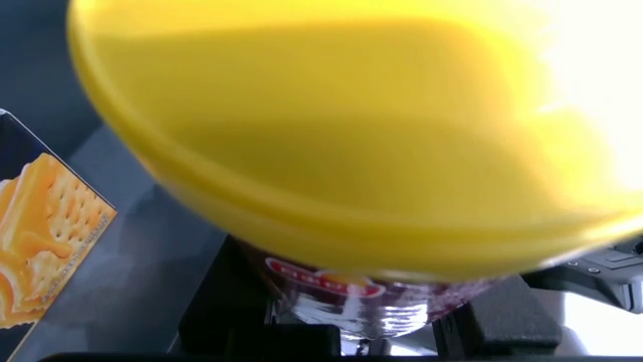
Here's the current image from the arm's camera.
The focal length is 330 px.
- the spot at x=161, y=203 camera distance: 0.210 m
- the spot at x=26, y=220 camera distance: 0.139 m
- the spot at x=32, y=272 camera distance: 0.153 m
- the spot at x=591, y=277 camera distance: 0.321 m
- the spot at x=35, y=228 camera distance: 0.145 m
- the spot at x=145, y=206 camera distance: 0.208 m
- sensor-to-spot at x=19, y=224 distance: 0.136 m
